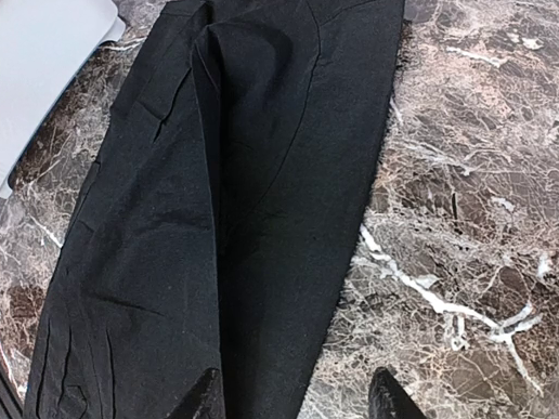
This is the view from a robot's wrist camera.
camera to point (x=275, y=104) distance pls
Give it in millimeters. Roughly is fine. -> 263 millimeters
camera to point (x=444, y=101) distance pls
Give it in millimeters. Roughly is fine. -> 230 millimeters
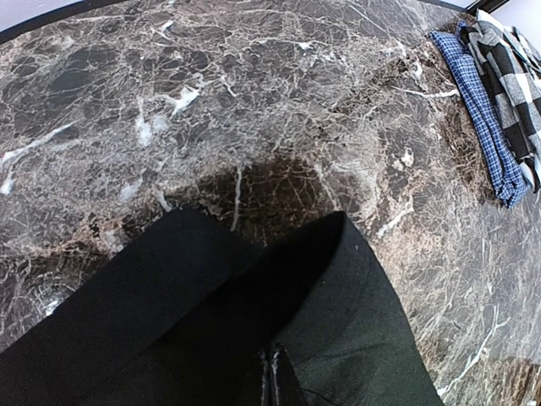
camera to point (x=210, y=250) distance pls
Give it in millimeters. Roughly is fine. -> 119 millimeters
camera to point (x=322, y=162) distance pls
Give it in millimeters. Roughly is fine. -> 166 millimeters
